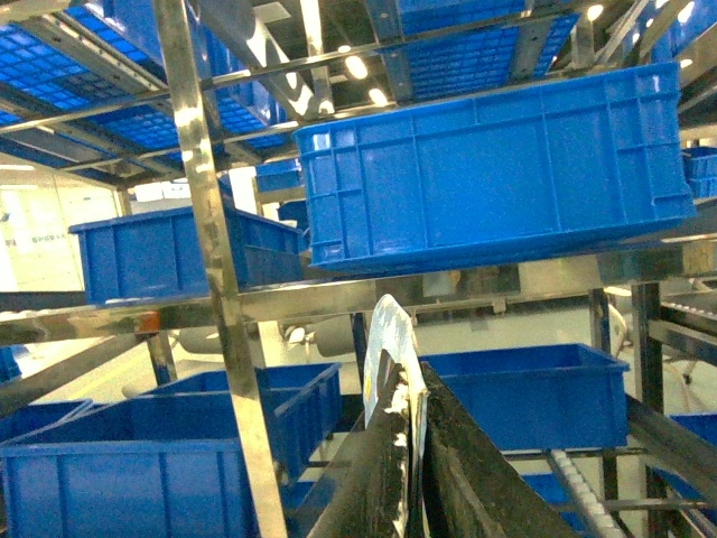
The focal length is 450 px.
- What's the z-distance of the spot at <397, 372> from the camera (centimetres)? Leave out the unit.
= 8.9
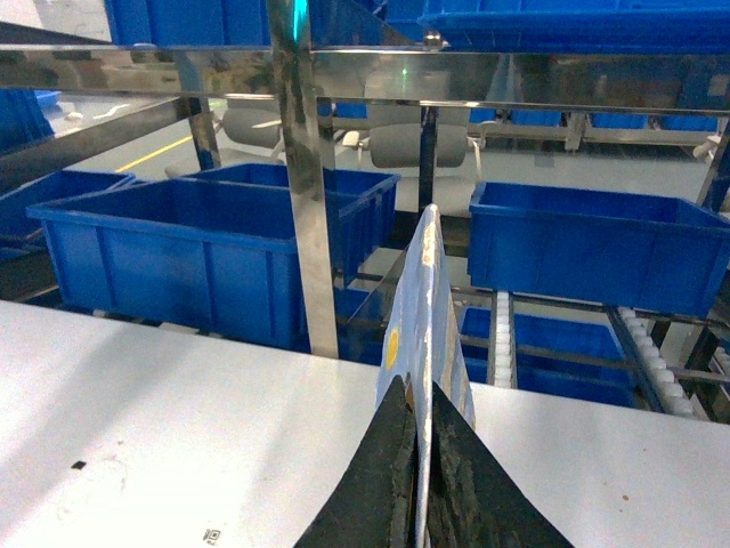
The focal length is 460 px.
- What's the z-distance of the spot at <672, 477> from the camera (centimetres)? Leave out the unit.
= 42.8
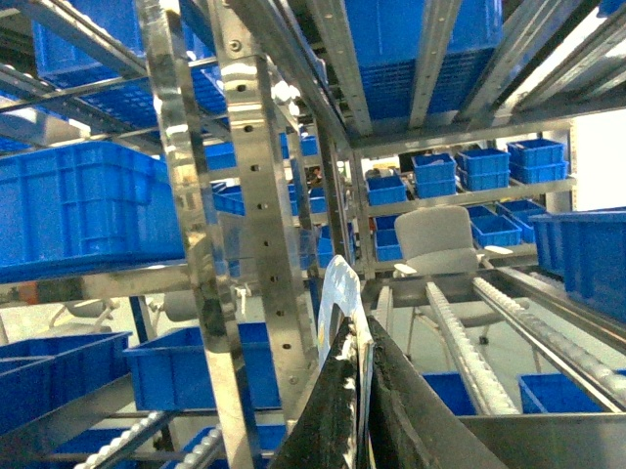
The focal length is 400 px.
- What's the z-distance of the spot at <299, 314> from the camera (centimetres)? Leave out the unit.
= 53.9
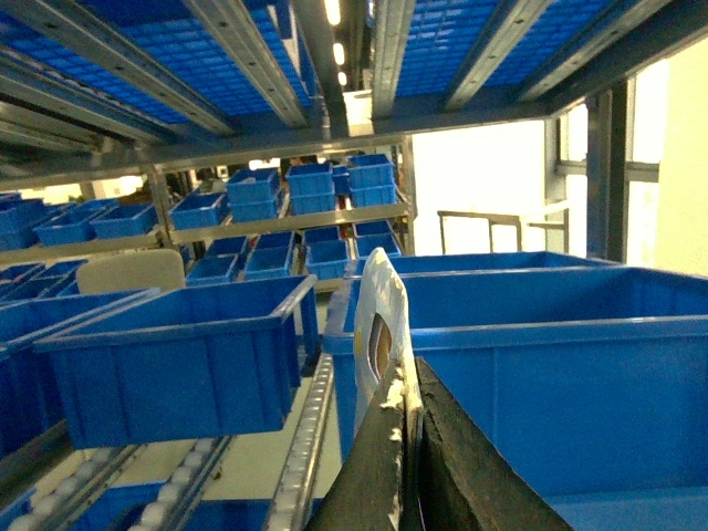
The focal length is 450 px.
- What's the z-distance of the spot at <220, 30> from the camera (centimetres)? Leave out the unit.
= 43.6
